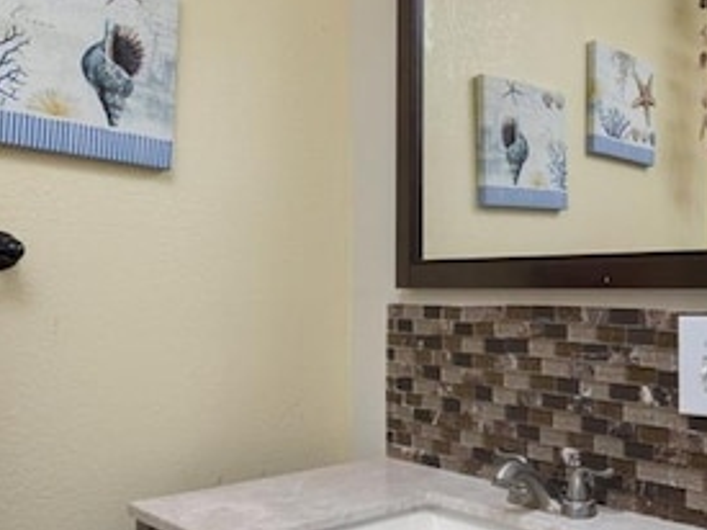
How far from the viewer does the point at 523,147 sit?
1.22 meters

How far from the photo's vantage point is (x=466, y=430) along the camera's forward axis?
4.14 ft

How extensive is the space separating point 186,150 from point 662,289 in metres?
0.82

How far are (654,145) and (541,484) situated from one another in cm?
49

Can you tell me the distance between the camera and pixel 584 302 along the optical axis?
109cm

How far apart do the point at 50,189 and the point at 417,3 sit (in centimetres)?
67

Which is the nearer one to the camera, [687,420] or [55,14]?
[687,420]

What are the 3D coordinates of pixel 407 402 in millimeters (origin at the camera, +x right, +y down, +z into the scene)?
(104, 249, 1396)

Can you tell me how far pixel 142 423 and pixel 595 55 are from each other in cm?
91

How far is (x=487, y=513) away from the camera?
1069mm

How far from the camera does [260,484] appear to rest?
1.28m

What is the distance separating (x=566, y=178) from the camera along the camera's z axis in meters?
1.13

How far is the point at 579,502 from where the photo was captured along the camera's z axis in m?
0.99

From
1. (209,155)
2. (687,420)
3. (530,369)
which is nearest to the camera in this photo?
(687,420)

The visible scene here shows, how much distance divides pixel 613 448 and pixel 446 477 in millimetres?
334

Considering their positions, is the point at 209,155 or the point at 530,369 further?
the point at 209,155

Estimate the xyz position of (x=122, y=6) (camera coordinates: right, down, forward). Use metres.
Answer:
(-0.34, -0.39, 1.30)

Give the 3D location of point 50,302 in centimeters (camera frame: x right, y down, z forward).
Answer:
(-43, 6, 125)

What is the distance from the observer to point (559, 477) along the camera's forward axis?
1096 mm

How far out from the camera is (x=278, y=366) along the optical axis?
146 cm

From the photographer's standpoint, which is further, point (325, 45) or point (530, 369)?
point (325, 45)

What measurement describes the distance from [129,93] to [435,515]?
2.63 ft

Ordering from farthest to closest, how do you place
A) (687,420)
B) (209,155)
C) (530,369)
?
1. (209,155)
2. (530,369)
3. (687,420)
